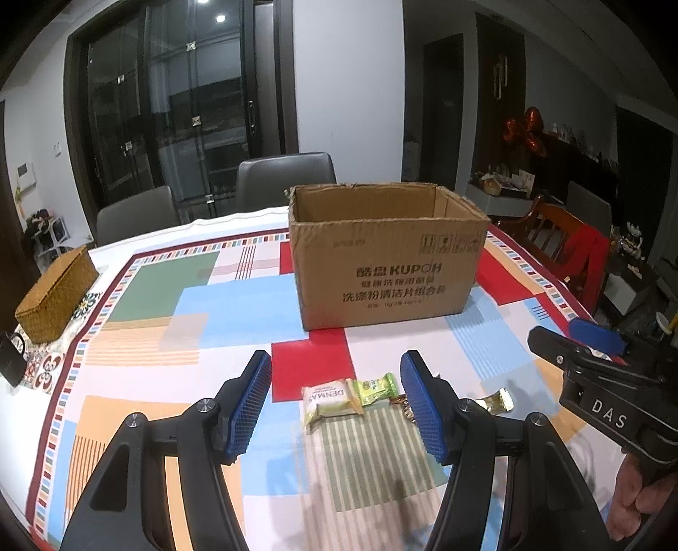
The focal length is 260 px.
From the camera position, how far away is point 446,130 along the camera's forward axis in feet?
8.10

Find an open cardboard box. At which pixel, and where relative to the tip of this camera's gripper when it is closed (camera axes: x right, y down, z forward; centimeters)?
[388, 259], offset (5.6, -6.6, 14.6)

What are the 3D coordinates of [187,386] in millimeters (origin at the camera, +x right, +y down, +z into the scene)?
(-182, 120, 265)

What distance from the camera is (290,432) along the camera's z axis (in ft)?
0.76

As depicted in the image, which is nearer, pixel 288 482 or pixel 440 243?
pixel 288 482

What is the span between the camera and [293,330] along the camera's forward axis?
1.115 feet

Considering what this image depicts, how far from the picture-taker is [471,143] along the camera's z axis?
205.8 centimetres

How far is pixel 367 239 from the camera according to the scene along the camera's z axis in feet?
0.85

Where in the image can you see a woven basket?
[57,295]

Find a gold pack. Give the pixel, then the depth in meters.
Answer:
(496, 401), 0.235 meters

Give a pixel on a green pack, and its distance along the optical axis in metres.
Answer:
[375,388], 0.256 metres

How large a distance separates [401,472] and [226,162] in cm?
160.9

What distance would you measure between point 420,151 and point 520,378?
3635mm

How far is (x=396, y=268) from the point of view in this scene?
28.5 centimetres

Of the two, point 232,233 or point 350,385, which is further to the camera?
point 232,233

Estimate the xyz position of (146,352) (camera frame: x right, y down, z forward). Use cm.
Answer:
(-27.9, 9.4, 30.2)

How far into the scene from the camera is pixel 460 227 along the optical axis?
260 mm

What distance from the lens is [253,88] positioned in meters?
1.05

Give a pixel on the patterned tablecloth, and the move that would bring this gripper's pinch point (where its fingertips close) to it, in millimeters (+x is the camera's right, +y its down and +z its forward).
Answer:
(237,297), offset (-157, -20, 267)

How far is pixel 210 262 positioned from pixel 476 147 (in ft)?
8.47

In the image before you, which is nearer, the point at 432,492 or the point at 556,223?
the point at 432,492

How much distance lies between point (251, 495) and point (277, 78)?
61.34 inches
